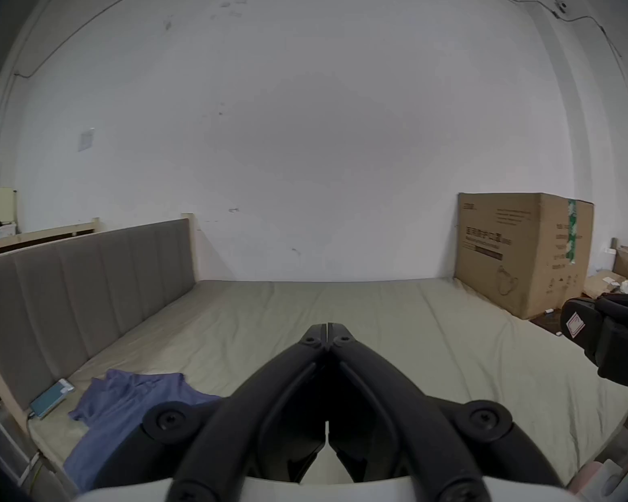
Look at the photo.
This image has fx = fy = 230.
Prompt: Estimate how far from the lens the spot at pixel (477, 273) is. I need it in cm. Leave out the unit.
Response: 98.3

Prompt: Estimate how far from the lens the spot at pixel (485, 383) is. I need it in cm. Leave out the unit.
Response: 40.1

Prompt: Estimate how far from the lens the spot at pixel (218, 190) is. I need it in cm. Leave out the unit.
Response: 114.9

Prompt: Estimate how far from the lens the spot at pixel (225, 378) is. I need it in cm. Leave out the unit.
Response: 49.8

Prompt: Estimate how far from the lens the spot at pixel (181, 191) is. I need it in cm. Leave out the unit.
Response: 115.0

